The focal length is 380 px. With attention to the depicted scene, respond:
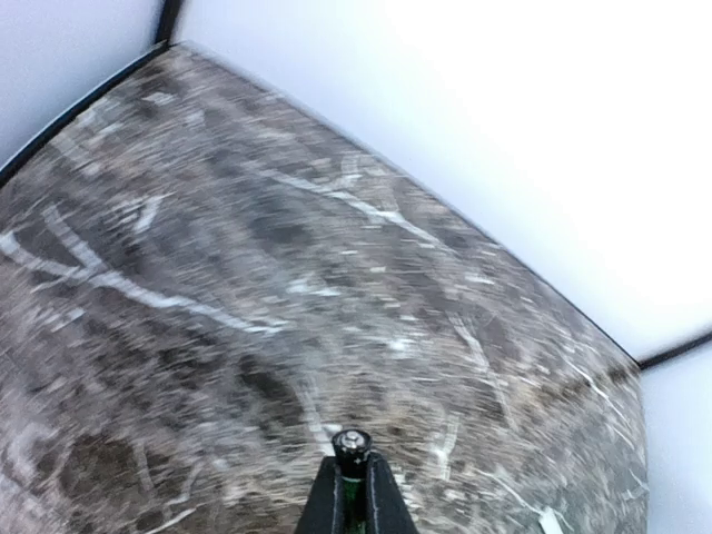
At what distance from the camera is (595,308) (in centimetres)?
65.8

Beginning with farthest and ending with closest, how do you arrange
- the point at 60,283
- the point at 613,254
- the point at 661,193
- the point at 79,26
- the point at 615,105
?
the point at 613,254, the point at 661,193, the point at 615,105, the point at 79,26, the point at 60,283

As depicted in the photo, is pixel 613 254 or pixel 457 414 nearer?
pixel 457 414

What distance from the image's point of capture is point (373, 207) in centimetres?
45.3

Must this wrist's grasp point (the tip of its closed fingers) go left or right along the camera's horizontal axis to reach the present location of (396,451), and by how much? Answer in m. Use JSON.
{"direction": "right", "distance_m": 0.042}

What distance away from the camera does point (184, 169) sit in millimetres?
342

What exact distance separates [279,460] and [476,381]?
0.803 ft

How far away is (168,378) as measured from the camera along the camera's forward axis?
0.251 metres

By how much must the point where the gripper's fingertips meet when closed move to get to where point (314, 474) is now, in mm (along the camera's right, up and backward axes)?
(-28, -107, -177)

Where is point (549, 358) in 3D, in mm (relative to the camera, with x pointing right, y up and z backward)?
(301, -134, -503)

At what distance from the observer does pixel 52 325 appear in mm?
219

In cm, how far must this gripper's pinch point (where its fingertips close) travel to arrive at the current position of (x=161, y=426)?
20.1

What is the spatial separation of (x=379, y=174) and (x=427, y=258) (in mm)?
130

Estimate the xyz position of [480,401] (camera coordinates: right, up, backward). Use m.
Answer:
(0.150, -0.149, -0.394)

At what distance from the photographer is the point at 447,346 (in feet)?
1.337

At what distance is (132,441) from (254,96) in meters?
0.412

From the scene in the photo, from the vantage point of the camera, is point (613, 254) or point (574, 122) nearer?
point (574, 122)

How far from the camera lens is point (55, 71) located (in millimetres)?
270

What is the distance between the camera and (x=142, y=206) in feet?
0.991

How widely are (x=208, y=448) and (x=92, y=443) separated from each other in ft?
0.276

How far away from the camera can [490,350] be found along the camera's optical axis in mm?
441

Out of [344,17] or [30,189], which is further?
[344,17]

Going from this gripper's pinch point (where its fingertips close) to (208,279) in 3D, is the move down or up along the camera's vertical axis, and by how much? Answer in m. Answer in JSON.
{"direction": "up", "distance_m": 0.045}

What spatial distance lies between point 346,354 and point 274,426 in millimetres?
96

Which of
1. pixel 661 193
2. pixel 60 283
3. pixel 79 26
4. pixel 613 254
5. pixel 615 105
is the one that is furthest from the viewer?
pixel 613 254

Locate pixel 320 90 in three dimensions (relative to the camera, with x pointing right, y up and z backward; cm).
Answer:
(-3.4, 23.4, -46.5)

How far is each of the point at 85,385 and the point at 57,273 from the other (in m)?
0.091
